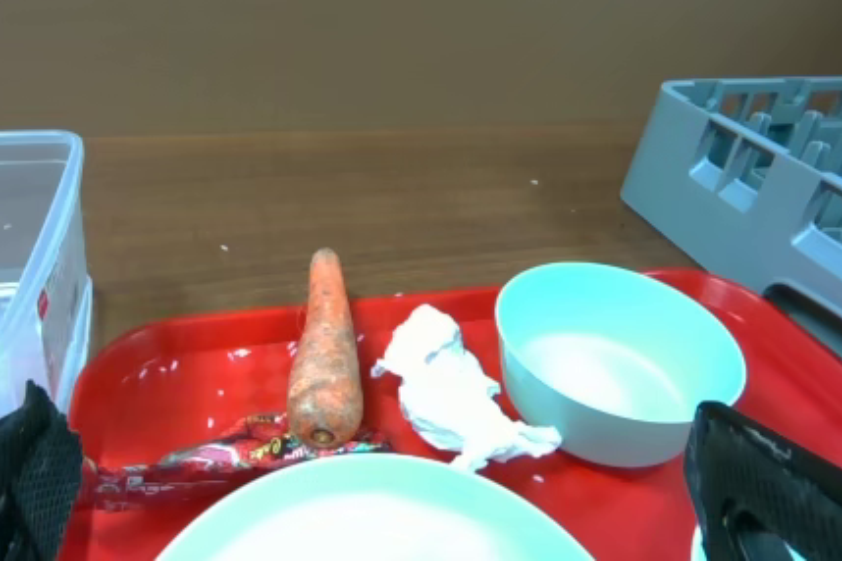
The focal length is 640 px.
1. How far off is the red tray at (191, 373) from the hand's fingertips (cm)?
Around 26.1 centimetres
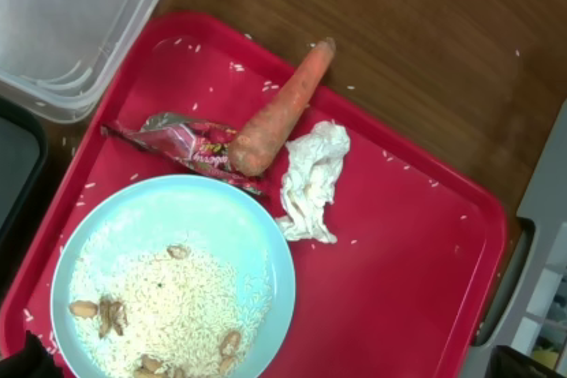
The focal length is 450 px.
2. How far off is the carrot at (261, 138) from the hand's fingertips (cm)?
Around 25.8 centimetres
